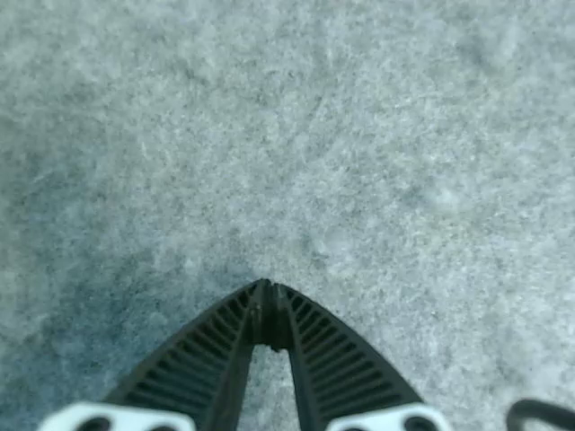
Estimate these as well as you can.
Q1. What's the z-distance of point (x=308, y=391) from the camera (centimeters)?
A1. I'd say 8.4 cm.

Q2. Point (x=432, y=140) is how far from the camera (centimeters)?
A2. About 14.3 cm from the camera.

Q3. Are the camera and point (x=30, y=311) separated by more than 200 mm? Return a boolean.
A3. false

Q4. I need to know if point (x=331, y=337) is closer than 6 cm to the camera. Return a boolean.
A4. false

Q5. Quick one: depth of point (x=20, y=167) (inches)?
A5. That's 5.8 in.

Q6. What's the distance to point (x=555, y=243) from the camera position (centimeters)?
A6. 13.5 cm or so.

